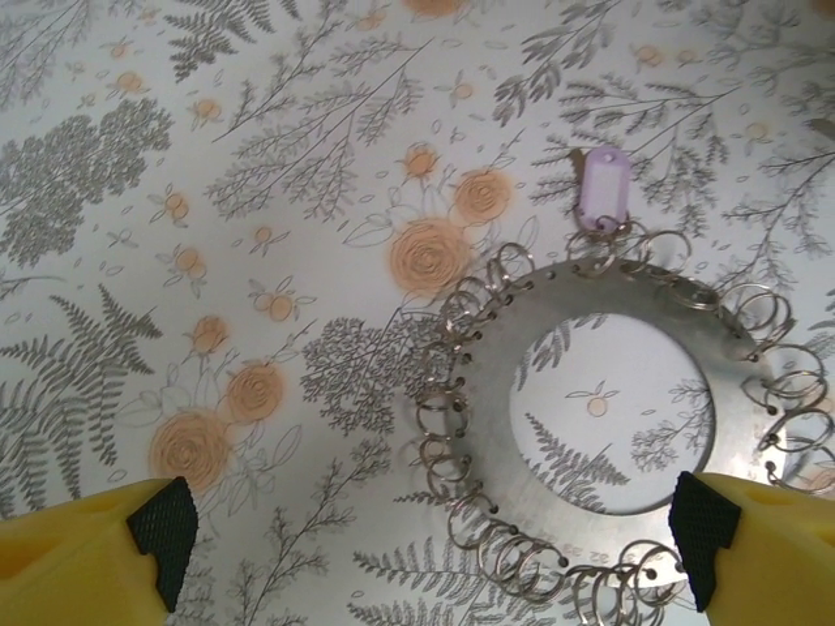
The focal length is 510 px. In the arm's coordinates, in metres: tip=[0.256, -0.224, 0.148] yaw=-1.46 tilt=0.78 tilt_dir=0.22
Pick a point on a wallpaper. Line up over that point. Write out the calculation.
Wallpaper: pixel (251, 188)
Going straight down, the gripper lands at: (464, 491)
Offset right in the image ≈ -0.109 m
Offset up in the image ≈ 0.156 m
Image right, in the arm's axes = (cos(yaw), sin(yaw)) = (cos(-1.46), sin(-1.46)) = (0.111, -0.994)
Image up, in the arm's axes = (-sin(yaw), cos(yaw)) = (0.994, 0.111)
Move = offset right · image right + offset up · image up = -0.109 · (0.111, -0.994) + 0.156 · (0.994, 0.111) = (0.143, 0.126) m
Goal = tip + move = (0.256, -0.224) + (0.143, 0.126) = (0.399, -0.098) m
Length of the move = √(0.143² + 0.126²) = 0.191 m
Lined up before moving (within 0.02 m)? 0.191 ≥ 0.02, so no
